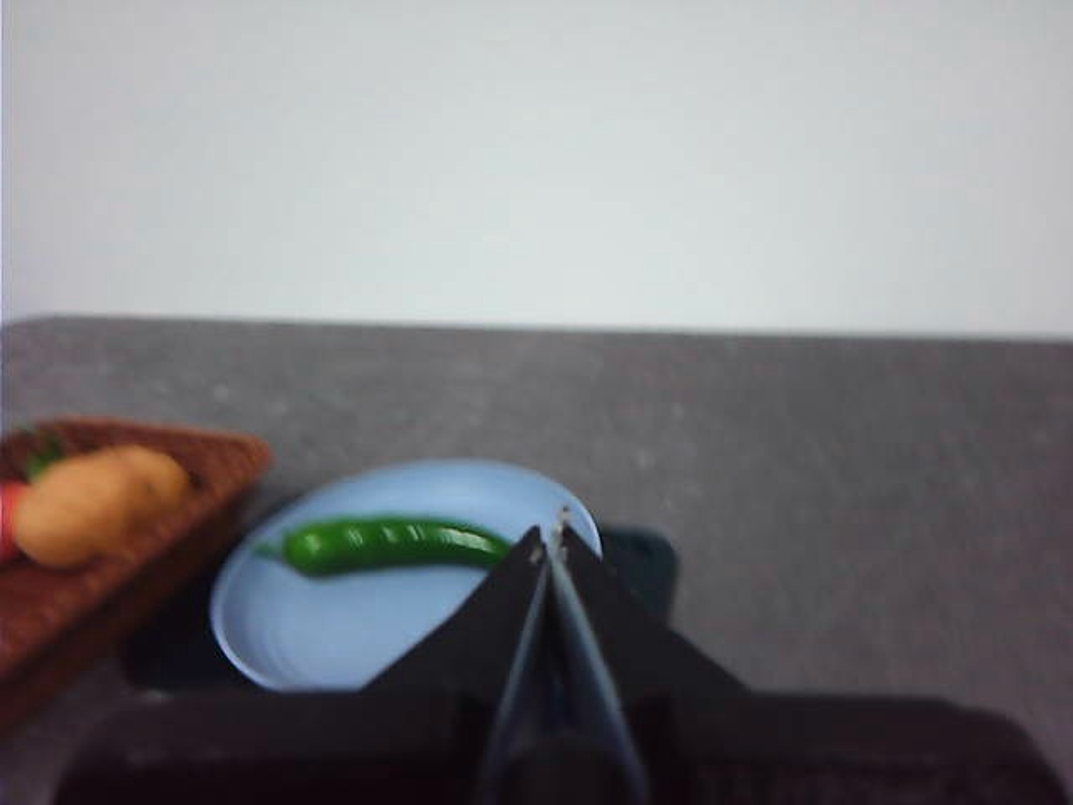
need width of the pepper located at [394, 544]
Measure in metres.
About 0.029 metres.
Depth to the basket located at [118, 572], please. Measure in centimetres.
About 35.8 centimetres.
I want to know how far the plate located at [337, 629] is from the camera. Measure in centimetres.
About 39.1 centimetres.
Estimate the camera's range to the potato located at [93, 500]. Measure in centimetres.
About 41.8 centimetres.
